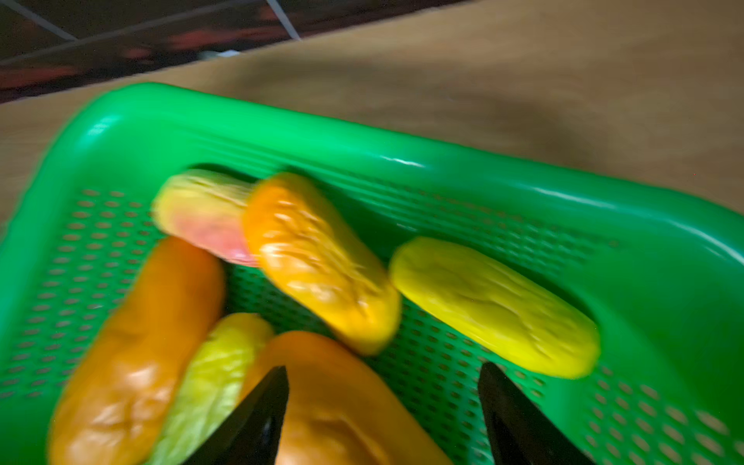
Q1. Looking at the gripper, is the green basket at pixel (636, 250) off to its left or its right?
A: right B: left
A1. A: right

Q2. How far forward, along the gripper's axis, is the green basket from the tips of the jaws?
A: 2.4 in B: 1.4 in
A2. B: 1.4 in

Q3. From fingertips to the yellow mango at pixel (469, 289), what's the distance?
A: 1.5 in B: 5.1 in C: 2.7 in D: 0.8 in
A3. C: 2.7 in

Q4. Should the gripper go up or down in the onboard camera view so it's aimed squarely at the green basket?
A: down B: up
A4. B: up

